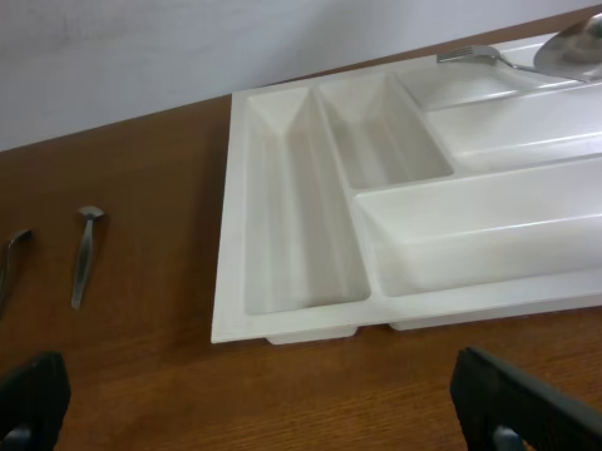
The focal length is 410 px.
To reach the metal spoon at pixel <90, 212>, the fork at pixel <467, 51> would have to move horizontally in the image, toward the left.
The fork at pixel <467, 51> is the target; the vertical direction the metal spoon at pixel <90, 212> needs to travel in the image is up.
